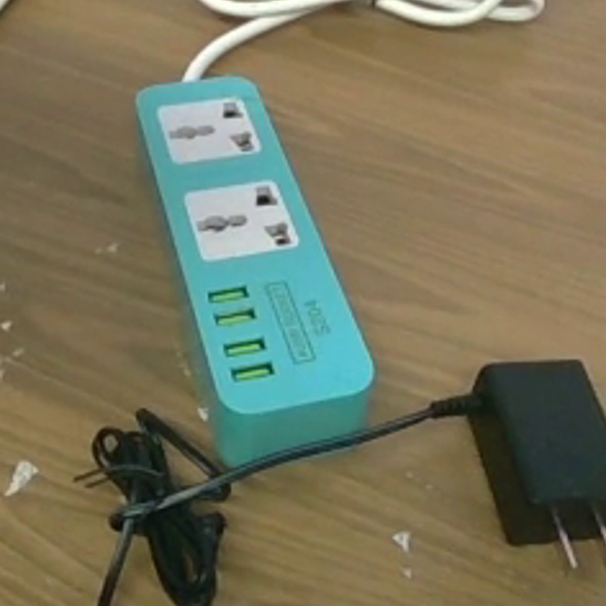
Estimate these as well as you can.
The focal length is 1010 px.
Which side edge, right or left, could the black plug at (555, 468) reach only after the longer sideways trip?
Options: left | right
left
In a right-to-left scan of the image, is the black plug at (555, 468) met before or after the midpoint?
Options: after | before
before
